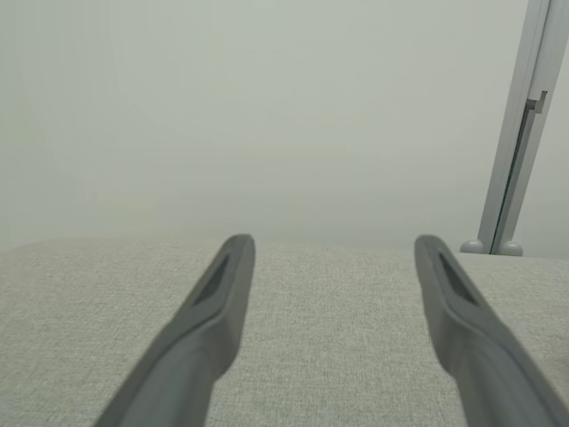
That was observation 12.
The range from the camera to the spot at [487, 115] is 25.4 in.
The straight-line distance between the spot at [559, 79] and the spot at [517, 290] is 17.0 in.
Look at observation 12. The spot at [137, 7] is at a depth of 26.5 in.
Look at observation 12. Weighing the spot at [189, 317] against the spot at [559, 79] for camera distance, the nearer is the spot at [189, 317].
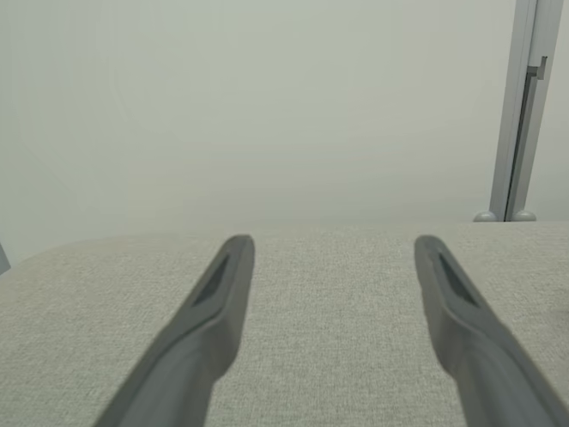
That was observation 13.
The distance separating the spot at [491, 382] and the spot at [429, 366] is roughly 8.5 in.
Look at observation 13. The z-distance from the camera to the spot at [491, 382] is 2.5 in.
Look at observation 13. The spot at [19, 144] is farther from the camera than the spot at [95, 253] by 13.8 in.
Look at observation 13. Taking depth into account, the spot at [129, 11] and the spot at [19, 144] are 13.5 in apart.
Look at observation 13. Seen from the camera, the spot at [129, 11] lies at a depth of 27.5 in.
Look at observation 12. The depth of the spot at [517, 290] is 14.1 in.
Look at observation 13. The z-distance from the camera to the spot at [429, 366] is 10.1 in.
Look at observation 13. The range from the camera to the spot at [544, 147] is 26.5 in.
